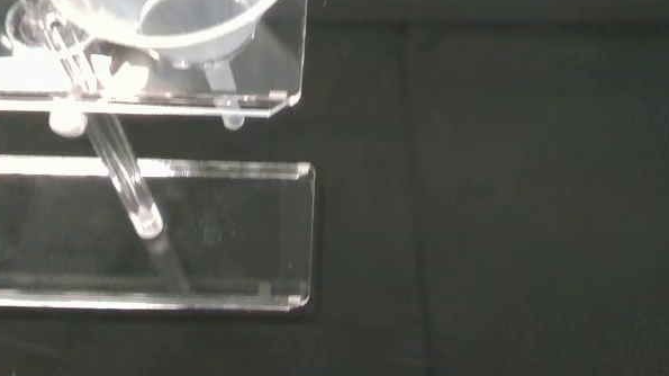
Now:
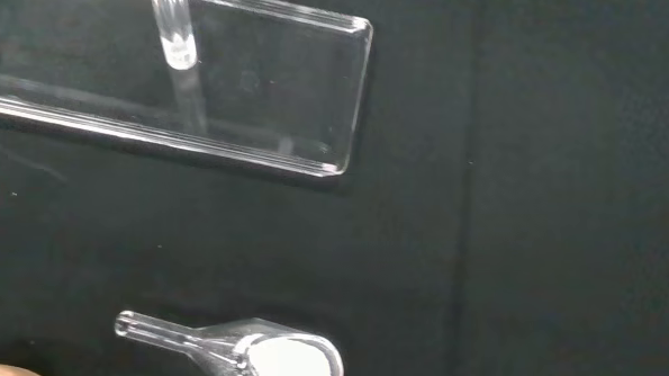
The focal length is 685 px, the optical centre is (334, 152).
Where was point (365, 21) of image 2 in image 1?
[308, 165]
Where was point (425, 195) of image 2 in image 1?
[384, 309]
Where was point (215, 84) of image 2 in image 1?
[183, 245]
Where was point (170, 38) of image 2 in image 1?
[136, 212]
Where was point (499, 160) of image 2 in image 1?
[445, 265]
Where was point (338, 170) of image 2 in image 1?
[303, 300]
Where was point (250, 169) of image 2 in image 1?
[223, 314]
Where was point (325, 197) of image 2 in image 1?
[294, 328]
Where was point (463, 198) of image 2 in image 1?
[419, 305]
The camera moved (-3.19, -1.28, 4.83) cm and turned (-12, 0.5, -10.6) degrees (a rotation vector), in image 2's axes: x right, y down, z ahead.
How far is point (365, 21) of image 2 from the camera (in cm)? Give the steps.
Match in image 1: (308, 165)
Lens distortion: small
Corrected for the turn = (308, 165) rotated by (12, -0.5, 10.6) degrees = (313, 15)
Shift in x = 313 - 365 = -52 px
Pixels from centre = 313 - 334 = -21 px
Depth = (focal length × move right - pixels from centre × move ahead) / shift = (685 × (-3.19) - (-21) × 4.83) / (-52) = (-2185.15 - (-101.43)) / (-52) = -2083.72 / (-52) = 40.1 cm
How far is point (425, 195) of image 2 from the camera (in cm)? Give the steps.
Match in image 1: (384, 309)
Lens distortion: small
Corrected for the turn = (384, 309) rotated by (12, -0.5, 10.6) degrees = (361, 169)
Shift in x = 361 - 425 = -64 px
Pixels from centre = 361 - 334 = 27 px
Depth = (focal length × move right - pixels from centre × move ahead) / shift = (685 × (-3.19) - 27 × 4.83) / (-64) = (-2185.15 - 130.41) / (-64) = -2315.56 / (-64) = 36.2 cm
